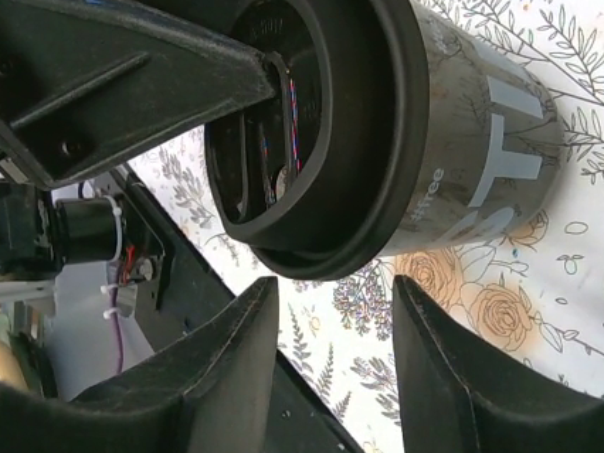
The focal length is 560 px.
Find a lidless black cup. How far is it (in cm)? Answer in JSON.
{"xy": [403, 140], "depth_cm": 12.5}
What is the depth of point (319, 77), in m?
0.134
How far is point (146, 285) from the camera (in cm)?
51.5
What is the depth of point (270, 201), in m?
0.155
